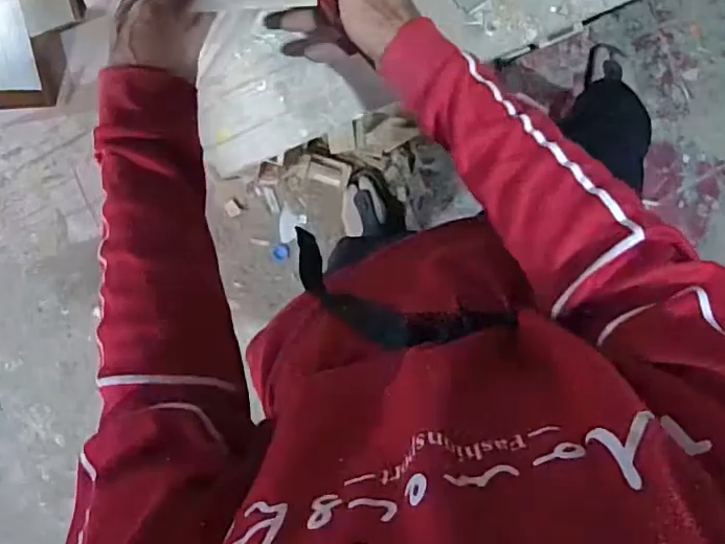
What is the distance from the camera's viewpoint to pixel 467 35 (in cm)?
55.3

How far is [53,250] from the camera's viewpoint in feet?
2.006

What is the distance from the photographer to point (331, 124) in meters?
0.582

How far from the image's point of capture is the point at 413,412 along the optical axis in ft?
1.060

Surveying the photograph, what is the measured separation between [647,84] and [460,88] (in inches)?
36.38

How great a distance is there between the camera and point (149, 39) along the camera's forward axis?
391 mm

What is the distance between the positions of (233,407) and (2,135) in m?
0.417

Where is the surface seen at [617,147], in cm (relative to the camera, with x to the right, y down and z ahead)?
(47.2, -21.3, 109.7)

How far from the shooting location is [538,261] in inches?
15.05

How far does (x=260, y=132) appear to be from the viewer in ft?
1.930

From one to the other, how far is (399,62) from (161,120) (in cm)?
16.6

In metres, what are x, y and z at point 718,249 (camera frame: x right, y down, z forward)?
(0.773, -0.028, 1.235)

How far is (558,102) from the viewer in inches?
45.24

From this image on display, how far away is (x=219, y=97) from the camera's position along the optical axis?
0.582 m

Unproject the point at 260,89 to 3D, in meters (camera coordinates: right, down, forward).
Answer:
(-0.092, -0.168, 0.573)
